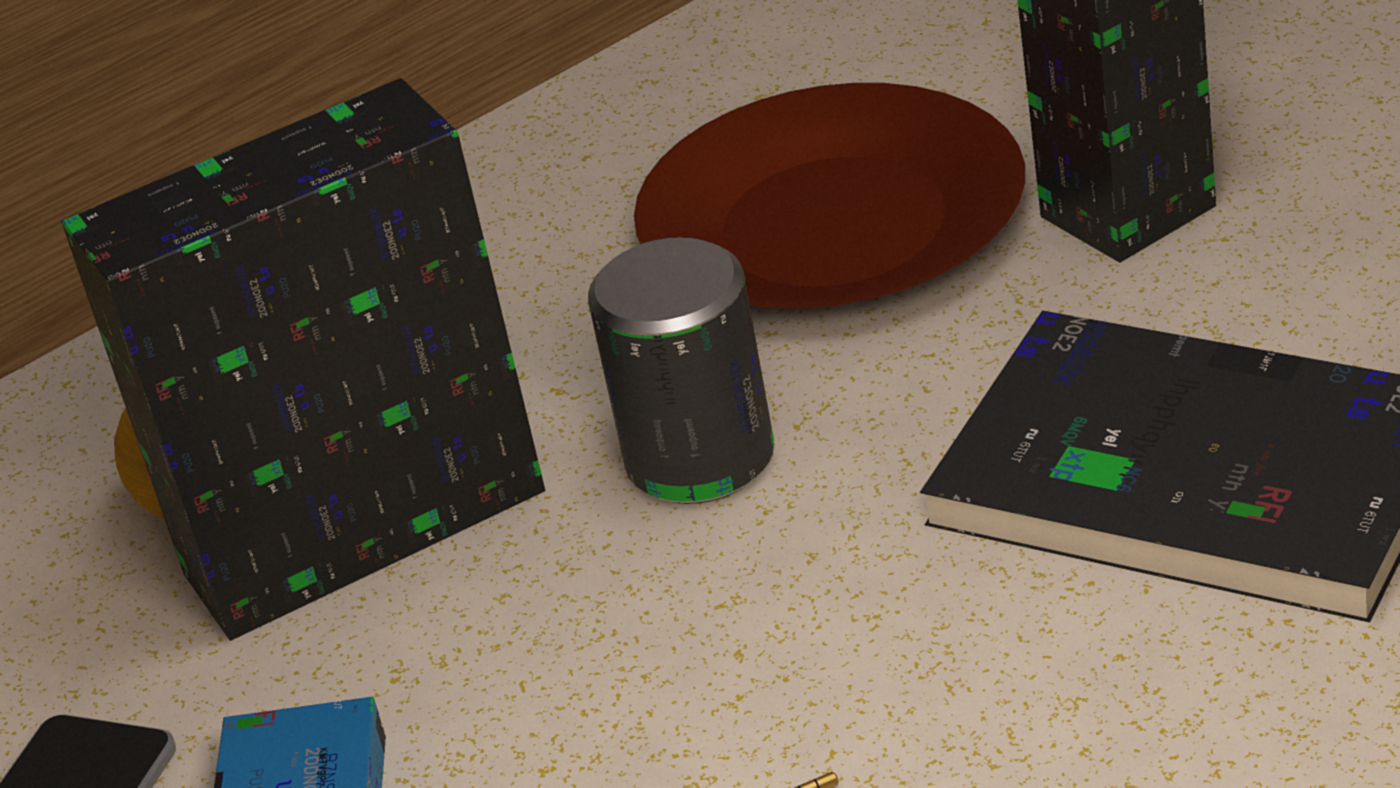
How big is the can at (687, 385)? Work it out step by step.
Real size ≈ 12.7 cm
Edge pixels: (655, 240), (713, 500)
Size in pixels = sqrt((713 - 655)^2 + (500 - 240)^2) = 266 px
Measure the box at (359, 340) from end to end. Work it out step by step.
Real size ≈ 17.9 cm
Edge pixels: (135, 435), (494, 284)
Size in pixels = sqrt((494 - 135)^2 + (435 - 284)^2) = 389 px
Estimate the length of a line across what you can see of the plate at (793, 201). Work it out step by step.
Real size ≈ 20.8 cm
Edge pixels: (636, 230), (1023, 160)
Size in pixels = sqrt((1023 - 636)^2 + (230 - 160)^2) = 393 px
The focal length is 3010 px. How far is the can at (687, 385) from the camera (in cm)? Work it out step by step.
Depth = focal length * real size / size in pixels = 3010 * 12.7 / 266 = 143.7 cm
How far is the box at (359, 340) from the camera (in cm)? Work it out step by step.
Depth = focal length * real size / size in pixels = 3010 * 17.9 / 389 = 138.5 cm
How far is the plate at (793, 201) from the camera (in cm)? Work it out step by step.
Depth = focal length * real size / size in pixels = 3010 * 20.8 / 393 = 159.3 cm
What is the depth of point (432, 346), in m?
1.394
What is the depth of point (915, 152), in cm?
164.2
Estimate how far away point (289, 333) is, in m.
1.351
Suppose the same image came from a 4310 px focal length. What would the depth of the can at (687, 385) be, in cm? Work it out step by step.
Depth = focal length * real size / size in pixels = 4310 * 12.7 / 266 = 205.8 cm
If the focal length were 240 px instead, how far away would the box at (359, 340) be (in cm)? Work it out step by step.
Depth = focal length * real size / size in pixels = 240 * 17.9 / 389 = 11.0 cm
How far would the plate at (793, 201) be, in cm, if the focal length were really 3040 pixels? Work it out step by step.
Depth = focal length * real size / size in pixels = 3040 * 20.8 / 393 = 160.9 cm
